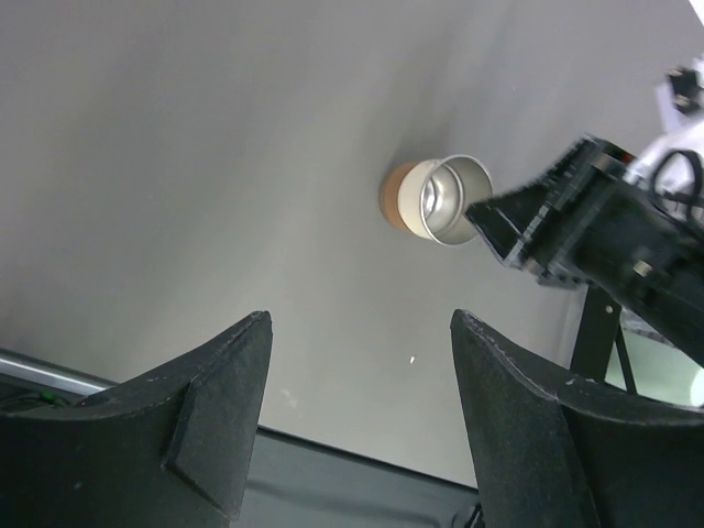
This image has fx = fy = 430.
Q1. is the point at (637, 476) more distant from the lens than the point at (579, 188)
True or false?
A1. False

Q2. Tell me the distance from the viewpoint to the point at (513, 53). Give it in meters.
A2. 0.458

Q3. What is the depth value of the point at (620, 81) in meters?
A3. 0.536

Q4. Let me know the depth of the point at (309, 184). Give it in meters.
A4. 0.390

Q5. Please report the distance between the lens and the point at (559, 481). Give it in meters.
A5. 0.067

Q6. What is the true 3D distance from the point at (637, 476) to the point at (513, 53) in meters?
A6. 0.497

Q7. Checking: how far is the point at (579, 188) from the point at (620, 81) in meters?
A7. 0.378

